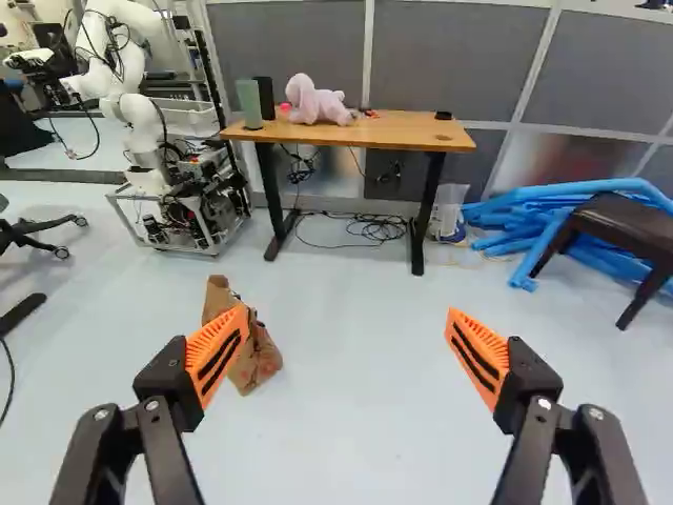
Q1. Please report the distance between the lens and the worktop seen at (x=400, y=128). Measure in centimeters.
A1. about 113.4 centimeters

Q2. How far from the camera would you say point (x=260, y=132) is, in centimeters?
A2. about 105.2 centimeters

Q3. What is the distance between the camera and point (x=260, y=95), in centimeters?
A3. about 108.0 centimeters

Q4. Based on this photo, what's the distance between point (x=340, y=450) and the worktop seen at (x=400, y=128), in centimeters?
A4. about 129.1 centimeters

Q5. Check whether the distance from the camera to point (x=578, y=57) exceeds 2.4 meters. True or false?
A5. false

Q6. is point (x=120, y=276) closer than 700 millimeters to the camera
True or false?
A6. false

